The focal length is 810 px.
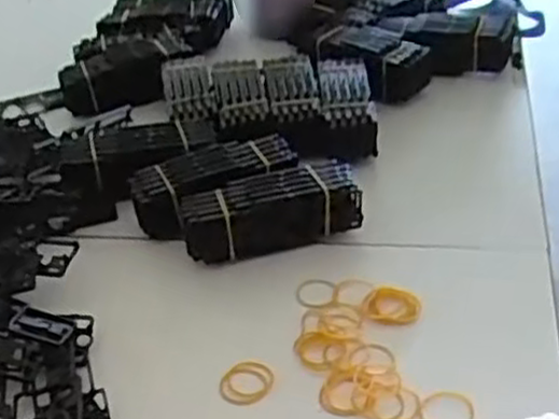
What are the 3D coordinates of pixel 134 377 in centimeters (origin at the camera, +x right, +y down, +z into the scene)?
(-9.2, 10.6, 50.0)

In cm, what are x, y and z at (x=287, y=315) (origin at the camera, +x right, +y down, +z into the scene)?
(0.5, 7.2, 54.5)

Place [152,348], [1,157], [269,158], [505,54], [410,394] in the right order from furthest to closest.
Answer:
[505,54] → [1,157] → [269,158] → [152,348] → [410,394]

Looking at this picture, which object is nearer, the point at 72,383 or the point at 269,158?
the point at 72,383

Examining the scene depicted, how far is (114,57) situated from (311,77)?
198 mm

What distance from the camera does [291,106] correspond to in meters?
0.706

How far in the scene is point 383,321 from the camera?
53.1cm

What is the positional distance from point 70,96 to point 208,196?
28.0cm

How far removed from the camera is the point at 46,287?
0.561m

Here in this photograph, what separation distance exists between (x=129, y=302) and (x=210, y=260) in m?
0.069

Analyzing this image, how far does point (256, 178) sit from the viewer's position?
2.015ft

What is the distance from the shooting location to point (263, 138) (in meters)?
0.663

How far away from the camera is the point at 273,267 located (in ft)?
1.939

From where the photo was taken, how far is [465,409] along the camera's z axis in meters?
0.467

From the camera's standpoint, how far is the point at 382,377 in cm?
48.9

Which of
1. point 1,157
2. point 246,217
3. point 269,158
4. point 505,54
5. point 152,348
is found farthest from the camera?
point 505,54

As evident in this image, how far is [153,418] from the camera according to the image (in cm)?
47.1

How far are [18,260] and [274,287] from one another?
17.9cm

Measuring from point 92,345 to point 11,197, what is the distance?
7.02 inches

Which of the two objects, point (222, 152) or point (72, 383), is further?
point (222, 152)

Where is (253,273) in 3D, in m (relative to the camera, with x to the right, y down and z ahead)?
(-0.019, 0.047, 0.590)

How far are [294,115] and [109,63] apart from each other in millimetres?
215

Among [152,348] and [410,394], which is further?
[152,348]
